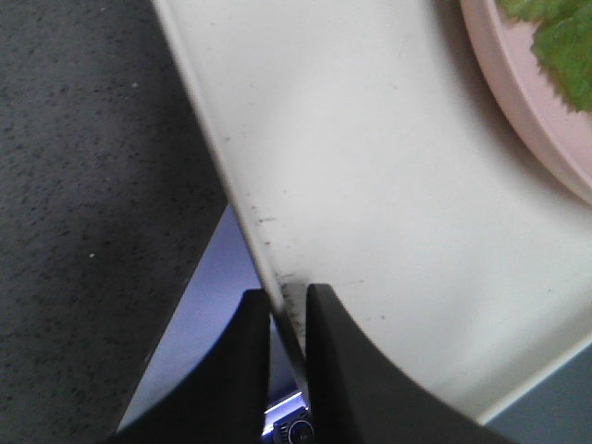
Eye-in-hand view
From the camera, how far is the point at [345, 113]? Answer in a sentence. The z-distance from the camera to the point at [345, 113] is 14.3 cm.
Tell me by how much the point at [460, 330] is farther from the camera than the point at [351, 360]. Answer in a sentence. From the viewpoint, the point at [460, 330] is farther than the point at [351, 360] by approximately 7.1 cm.
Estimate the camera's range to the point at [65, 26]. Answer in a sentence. Seen from the camera, the point at [65, 26] lies at a depth of 25.7 cm.
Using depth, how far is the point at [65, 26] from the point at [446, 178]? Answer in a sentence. Going straight from the point at [65, 26] to the point at [446, 178] covers 22.3 cm.
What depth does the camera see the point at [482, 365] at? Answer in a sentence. The point at [482, 365] has a depth from the camera of 15.2 cm.
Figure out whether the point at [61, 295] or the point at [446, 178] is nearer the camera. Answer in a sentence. Between the point at [446, 178] and the point at [61, 295], the lens is nearest to the point at [446, 178].
